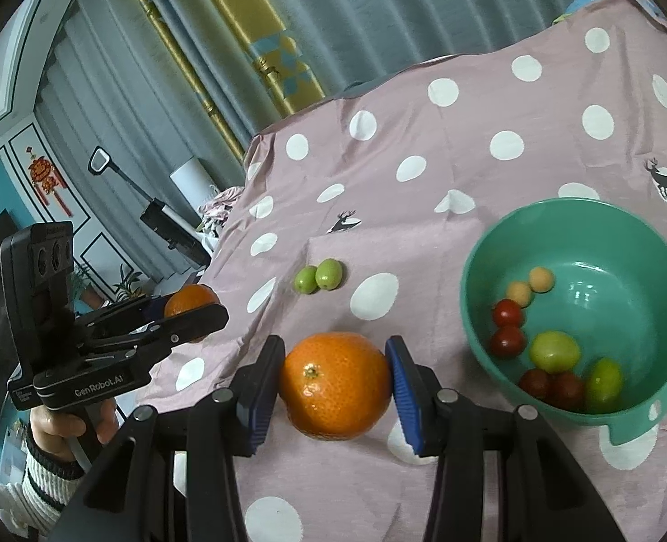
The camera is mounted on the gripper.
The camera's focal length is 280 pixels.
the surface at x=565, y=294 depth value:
201 mm.
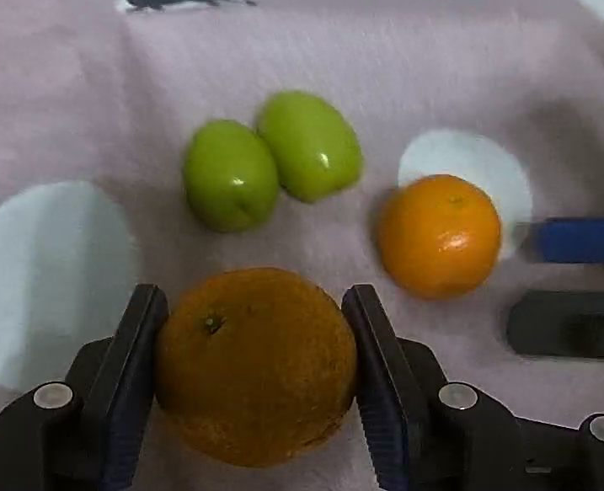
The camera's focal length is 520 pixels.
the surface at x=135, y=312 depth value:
101 mm.
